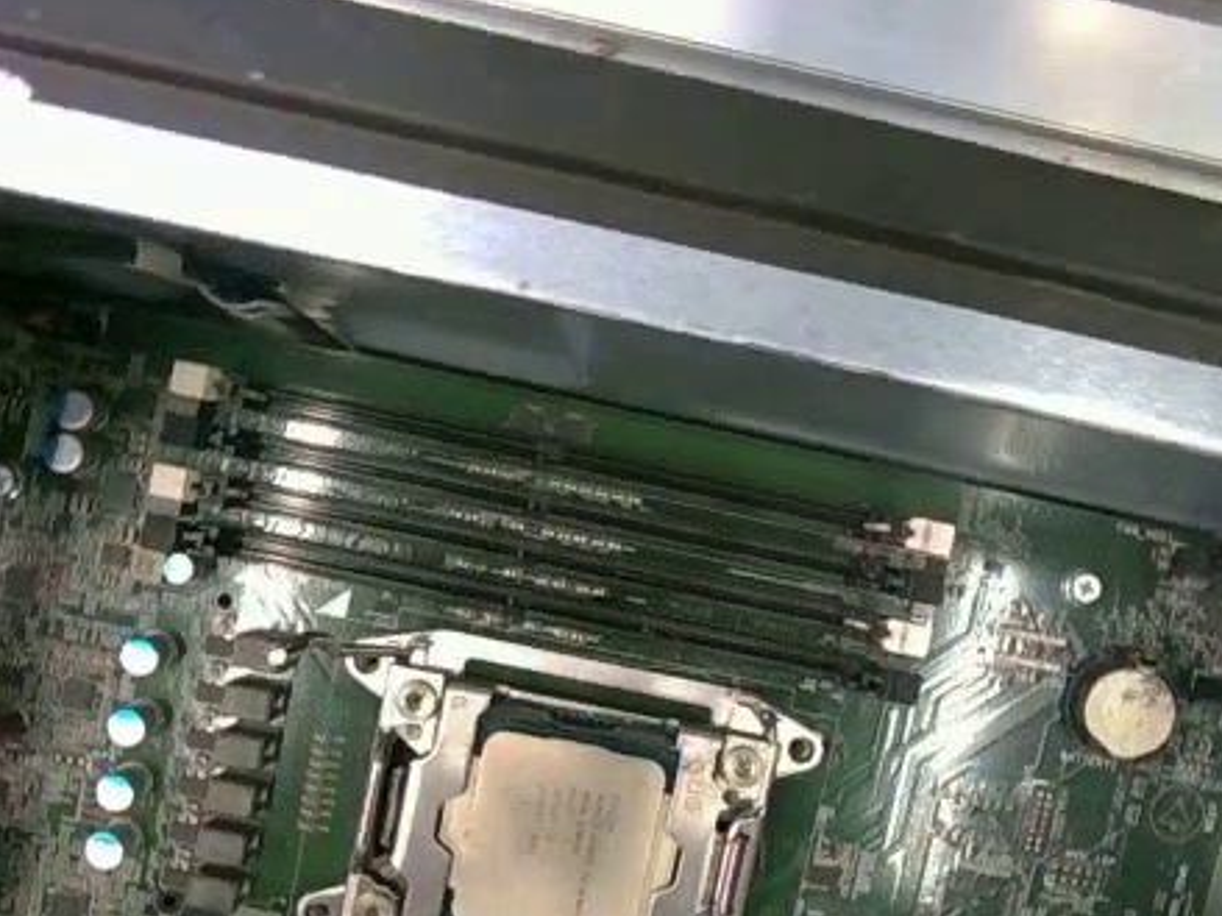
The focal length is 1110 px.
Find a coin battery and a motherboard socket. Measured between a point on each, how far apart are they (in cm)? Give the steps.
Coin battery: at (1123, 711), depth: about 23.6 cm
Motherboard socket: at (555, 831), depth: about 23.2 cm
Difference in the image plane: about 12.4 cm
Depth difference = 23.6 - 23.2 = 0.4 cm
Straight-line distance = sqrt(difference in the image plane^2 + depth difference^2) = sqrt(12.4^2 + 0.4^2) = 12.4 cm
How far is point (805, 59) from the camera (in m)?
0.258
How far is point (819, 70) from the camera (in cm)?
25.8
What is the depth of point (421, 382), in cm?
23.3
